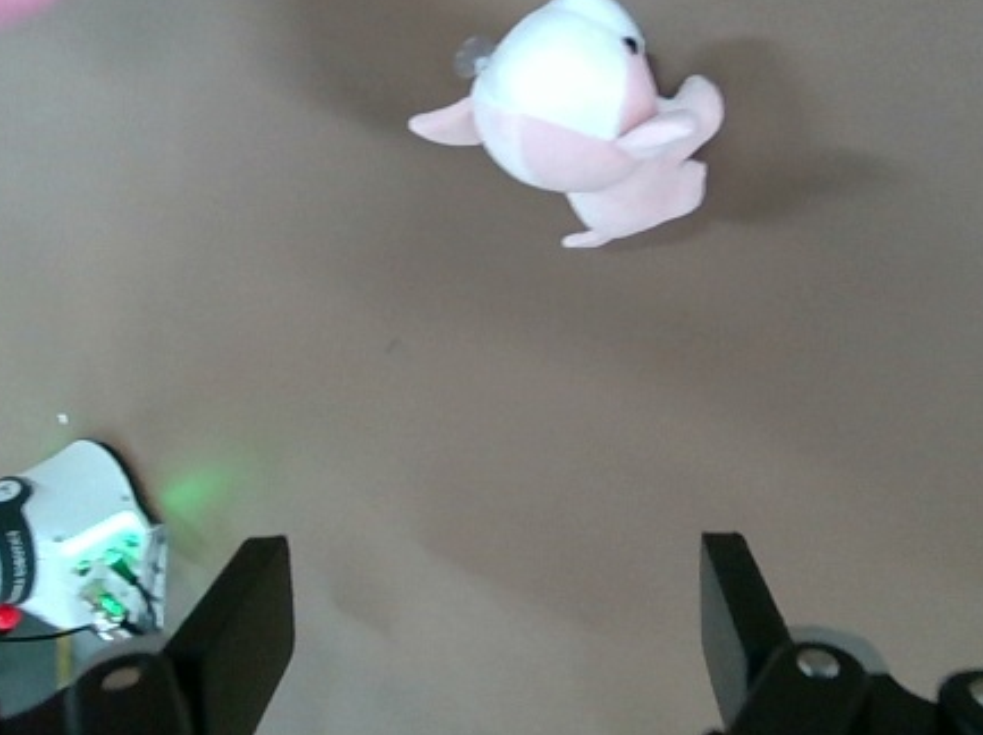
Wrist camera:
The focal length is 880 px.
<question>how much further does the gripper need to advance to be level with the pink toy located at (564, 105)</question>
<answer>about 31.2 centimeters</answer>
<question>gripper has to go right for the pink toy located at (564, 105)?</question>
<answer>yes</answer>
